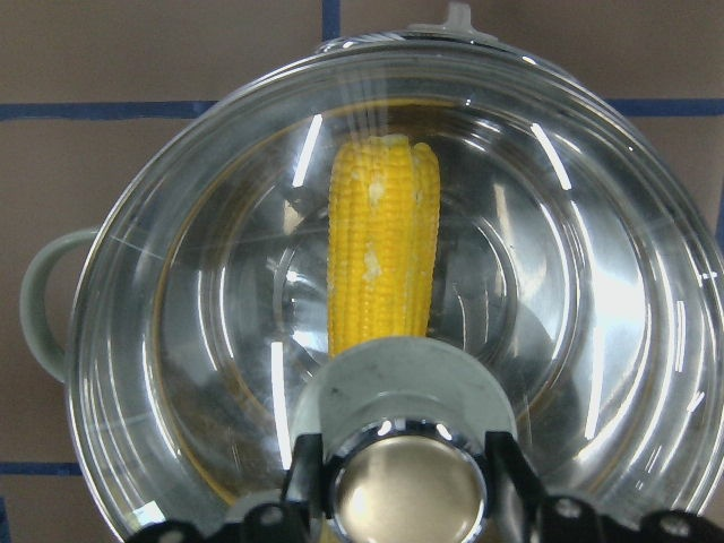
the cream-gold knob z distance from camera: 5in
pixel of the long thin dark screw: long thin dark screw not visible
